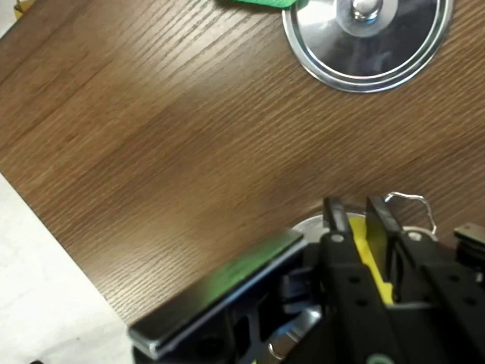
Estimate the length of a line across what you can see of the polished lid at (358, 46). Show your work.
Physical span ≈ 8.7 cm
Opposite edges: (290, 46), (439, 46)
Apparent span = 439 - 290 = 149 px
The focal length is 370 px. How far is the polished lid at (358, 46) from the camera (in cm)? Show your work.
Depth = focal length · physical span / apparent span = 370 · 8.7 / 149 = 21.6 cm
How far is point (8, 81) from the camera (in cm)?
25.9
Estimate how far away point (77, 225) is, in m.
0.279
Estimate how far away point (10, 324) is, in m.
1.287
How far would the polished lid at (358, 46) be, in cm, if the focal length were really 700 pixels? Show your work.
Depth = focal length · physical span / apparent span = 700 · 8.7 / 149 = 40.9 cm
